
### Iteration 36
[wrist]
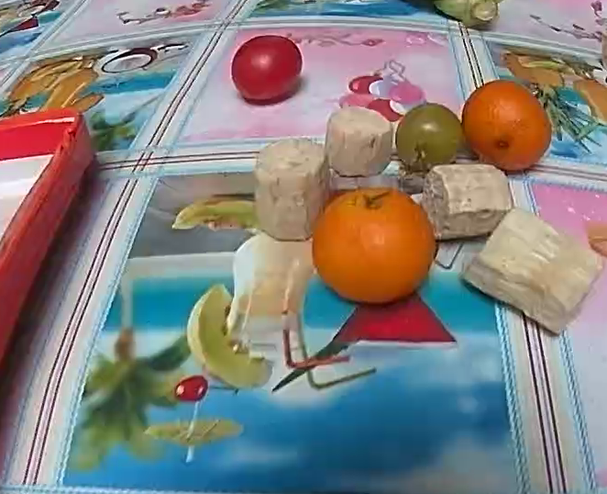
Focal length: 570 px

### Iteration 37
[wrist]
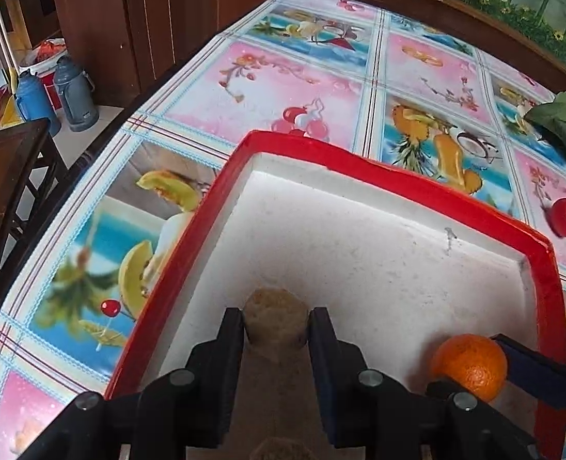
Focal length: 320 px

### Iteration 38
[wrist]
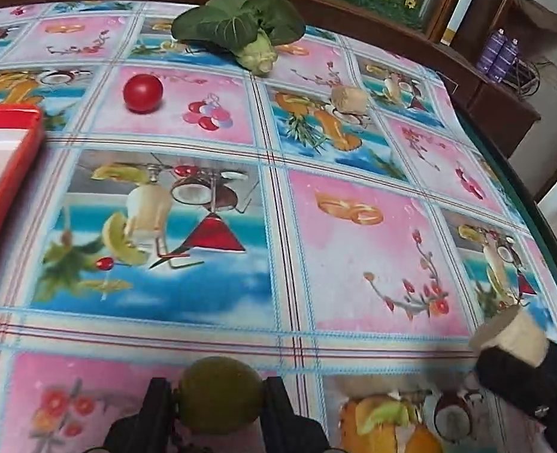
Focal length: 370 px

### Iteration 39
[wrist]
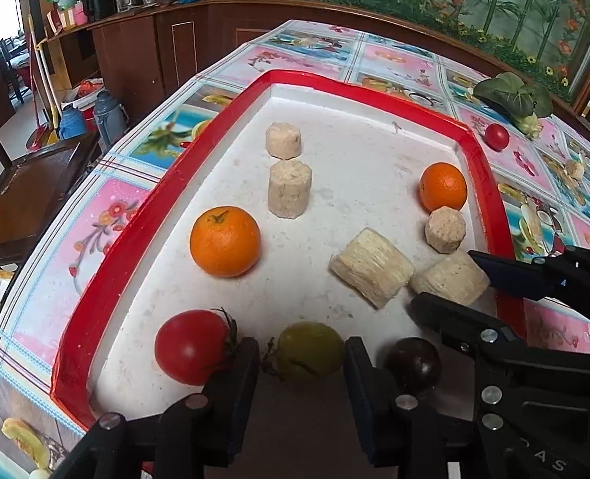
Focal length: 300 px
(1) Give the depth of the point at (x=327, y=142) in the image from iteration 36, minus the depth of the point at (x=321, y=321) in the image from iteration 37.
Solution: 10.2 cm
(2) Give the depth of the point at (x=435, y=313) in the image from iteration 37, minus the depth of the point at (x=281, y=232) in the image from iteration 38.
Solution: -7.5 cm
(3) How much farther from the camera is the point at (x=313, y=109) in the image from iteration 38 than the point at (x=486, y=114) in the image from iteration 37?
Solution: 8.2 cm
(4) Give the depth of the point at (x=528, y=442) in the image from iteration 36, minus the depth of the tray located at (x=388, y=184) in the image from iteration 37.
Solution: -3.0 cm
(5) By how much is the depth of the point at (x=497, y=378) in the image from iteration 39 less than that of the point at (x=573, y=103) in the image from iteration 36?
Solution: 18.5 cm
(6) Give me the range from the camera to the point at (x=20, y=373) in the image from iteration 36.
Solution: 15.8 cm
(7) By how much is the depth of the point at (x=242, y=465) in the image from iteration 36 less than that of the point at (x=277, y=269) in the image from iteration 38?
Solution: 6.7 cm
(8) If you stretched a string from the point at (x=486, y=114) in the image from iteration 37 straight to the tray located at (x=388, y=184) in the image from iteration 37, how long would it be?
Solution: 21.6 cm
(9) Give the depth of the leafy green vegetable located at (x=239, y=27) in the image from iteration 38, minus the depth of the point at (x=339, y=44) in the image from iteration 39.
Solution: -6.7 cm
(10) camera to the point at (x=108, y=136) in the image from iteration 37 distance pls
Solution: 16.7 cm
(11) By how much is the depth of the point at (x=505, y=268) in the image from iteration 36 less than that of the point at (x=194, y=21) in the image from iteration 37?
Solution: 88.5 cm
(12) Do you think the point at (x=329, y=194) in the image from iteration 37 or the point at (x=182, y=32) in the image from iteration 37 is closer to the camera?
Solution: the point at (x=329, y=194) in the image from iteration 37
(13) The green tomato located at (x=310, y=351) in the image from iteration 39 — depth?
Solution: 10.0 cm
